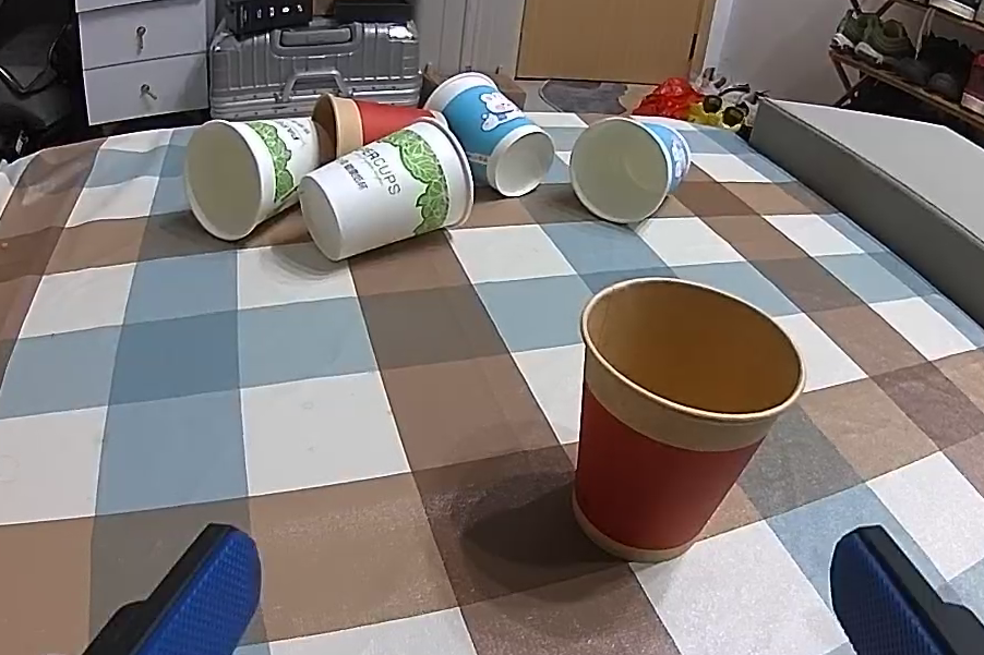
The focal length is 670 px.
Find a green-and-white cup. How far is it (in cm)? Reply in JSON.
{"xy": [402, 185], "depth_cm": 35.1}
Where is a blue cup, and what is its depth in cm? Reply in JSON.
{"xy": [511, 156], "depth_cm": 44.1}
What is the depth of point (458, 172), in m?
0.367
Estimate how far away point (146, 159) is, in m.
0.447
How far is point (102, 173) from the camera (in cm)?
42.3
